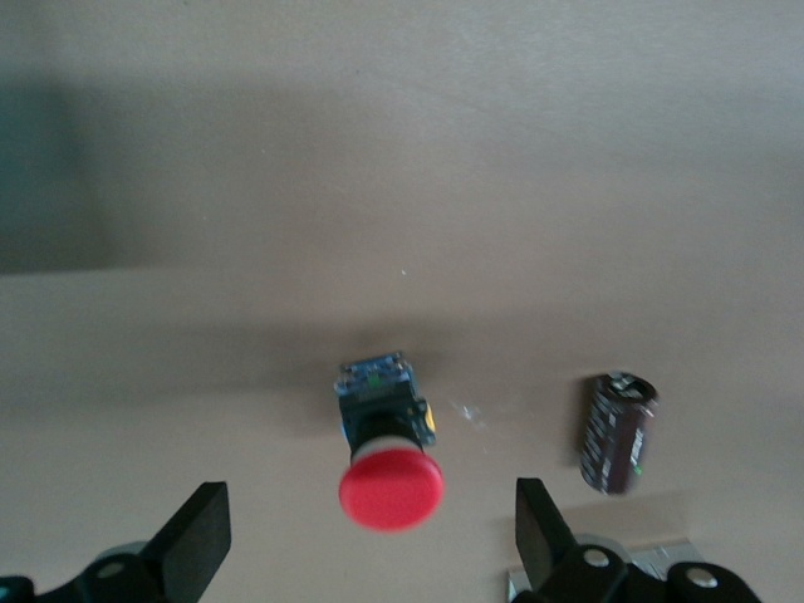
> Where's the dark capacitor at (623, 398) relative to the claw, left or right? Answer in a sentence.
To line up with the dark capacitor at (623, 398), the gripper must shift right.
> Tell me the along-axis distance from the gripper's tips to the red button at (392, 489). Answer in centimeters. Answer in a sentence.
Counting only the direction the gripper points, the red button at (392, 489) is ahead of the jaw tips by 0.9 cm.
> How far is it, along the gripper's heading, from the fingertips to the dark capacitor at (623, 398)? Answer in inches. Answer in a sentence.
Measured along the approach axis, the fingertips are short of the dark capacitor at (623, 398) by 3.2 in.
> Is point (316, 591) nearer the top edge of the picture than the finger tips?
No.
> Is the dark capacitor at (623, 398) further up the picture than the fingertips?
Yes.
